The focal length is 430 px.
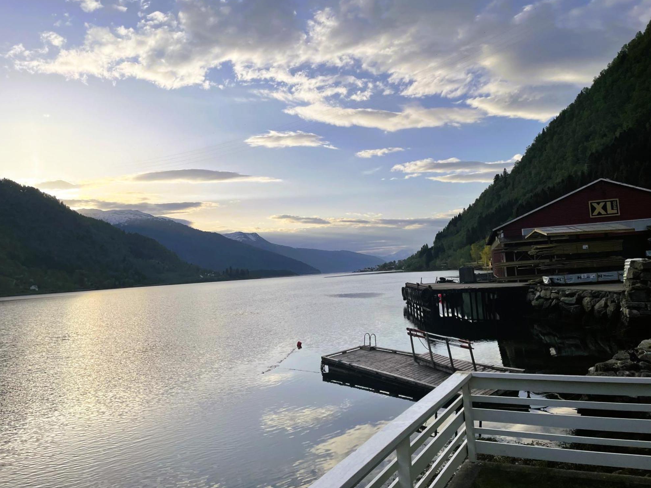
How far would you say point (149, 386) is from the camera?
2557cm

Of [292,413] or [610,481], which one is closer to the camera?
[610,481]

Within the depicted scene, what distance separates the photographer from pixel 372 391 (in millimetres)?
20859

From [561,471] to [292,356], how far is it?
91.2ft

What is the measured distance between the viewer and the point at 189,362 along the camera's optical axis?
32.0 metres

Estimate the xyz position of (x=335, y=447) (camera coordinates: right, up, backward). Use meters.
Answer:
(0.36, -7.03, -14.65)

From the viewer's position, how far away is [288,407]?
64.7 feet

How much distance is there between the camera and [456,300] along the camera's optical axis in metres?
52.1

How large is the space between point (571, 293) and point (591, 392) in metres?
33.5

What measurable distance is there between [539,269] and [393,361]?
3008cm

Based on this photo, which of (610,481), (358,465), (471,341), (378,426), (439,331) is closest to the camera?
(358,465)

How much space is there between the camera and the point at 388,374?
20.7 m

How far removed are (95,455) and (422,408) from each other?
15924mm

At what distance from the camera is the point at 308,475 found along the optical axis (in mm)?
12757

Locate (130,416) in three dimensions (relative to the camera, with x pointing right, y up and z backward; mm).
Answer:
(-9121, -8090, -19884)

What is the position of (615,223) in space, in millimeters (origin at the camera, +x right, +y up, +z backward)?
(30017, 2129, -44192)

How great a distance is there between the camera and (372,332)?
136 ft

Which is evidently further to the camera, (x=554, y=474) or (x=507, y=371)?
(x=507, y=371)

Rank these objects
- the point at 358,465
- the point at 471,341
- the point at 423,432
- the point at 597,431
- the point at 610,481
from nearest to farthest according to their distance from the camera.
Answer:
the point at 358,465
the point at 423,432
the point at 610,481
the point at 597,431
the point at 471,341

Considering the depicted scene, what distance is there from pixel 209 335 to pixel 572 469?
146 feet

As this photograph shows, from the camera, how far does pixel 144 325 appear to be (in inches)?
2349

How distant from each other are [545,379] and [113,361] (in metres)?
36.5

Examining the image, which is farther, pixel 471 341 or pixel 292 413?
pixel 471 341
